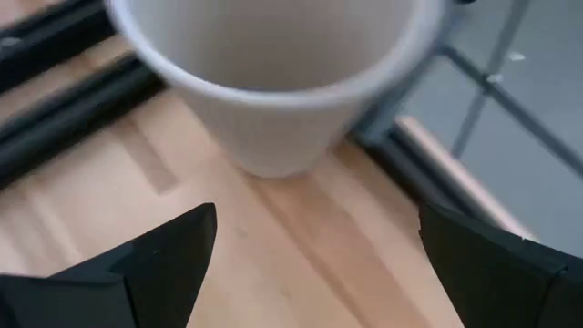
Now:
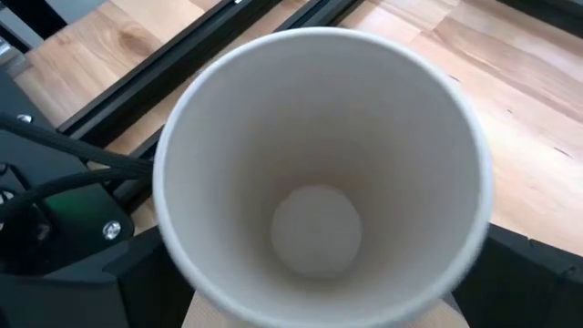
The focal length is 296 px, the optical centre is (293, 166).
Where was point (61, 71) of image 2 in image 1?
out of view
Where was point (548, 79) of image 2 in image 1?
[350, 258]
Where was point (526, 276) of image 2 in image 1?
on the gripper
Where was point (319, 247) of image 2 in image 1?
out of view
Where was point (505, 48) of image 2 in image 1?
[317, 200]
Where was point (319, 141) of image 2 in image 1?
out of view
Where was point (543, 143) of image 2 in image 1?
out of view
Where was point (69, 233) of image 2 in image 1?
out of view
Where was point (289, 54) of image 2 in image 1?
out of view
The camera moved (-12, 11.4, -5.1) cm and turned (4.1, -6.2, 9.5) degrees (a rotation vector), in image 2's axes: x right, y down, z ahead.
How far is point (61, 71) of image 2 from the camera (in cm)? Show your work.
In image 1: out of view, so can't triangulate
Estimated depth ≈ 24.0 cm
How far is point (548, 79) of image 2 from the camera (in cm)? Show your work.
In image 1: (350, 258)
Lens distortion: small
With the camera's turn undone = (350, 258) rotated by (-4.1, 6.2, -9.5) degrees = (403, 271)
Disparity in y = 271 − 79 = 192 px
Pixels from centre = 271 − 166 = 105 px
Depth = (focal length × move down − pixels from centre × move ahead) ÷ disparity = (296 × 11.4 − 105 × (-5.1)) ÷ 192 = (3374.4 − (-535.5)) ÷ 192 = 3909.9 ÷ 192 = 20.4 cm
